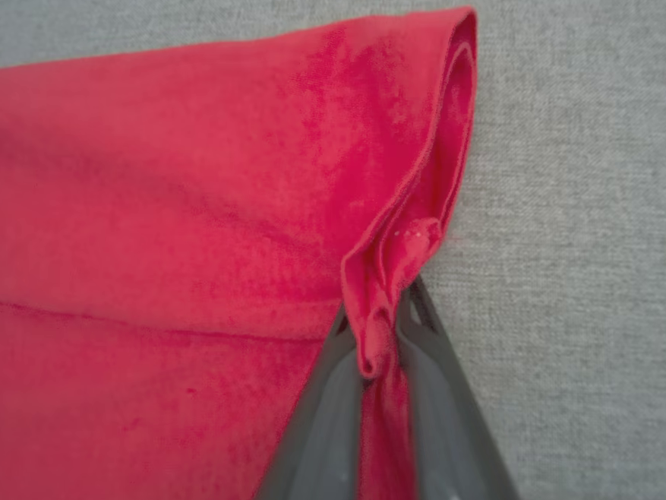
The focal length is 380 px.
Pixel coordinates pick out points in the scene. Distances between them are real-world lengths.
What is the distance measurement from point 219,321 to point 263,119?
5.6 cm

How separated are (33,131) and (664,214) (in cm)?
18.0

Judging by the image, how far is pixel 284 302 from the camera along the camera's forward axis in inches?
3.76

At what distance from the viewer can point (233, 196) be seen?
102 millimetres

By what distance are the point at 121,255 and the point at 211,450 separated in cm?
5.6

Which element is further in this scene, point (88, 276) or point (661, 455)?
point (88, 276)

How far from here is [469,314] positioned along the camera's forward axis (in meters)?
0.092

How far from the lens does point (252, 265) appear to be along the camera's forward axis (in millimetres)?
99

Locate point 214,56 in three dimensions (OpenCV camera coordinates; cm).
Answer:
(-3.6, -5.8, 11.5)

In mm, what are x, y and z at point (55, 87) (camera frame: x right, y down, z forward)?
(-87, -51, 122)

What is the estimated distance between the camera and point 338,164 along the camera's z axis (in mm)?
97

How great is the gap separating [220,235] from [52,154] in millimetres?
60

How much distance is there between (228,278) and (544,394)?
8.3 cm

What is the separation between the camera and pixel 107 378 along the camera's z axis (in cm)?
10.3

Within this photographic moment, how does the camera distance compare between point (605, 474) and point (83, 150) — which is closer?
point (605, 474)

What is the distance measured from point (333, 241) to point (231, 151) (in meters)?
0.039

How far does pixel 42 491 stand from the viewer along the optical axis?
0.098 metres

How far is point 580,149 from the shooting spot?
0.097 m

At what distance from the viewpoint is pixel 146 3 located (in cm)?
14.5

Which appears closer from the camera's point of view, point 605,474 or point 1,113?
point 605,474

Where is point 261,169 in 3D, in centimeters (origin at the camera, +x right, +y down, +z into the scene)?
(-1.9, -2.2, 10.3)
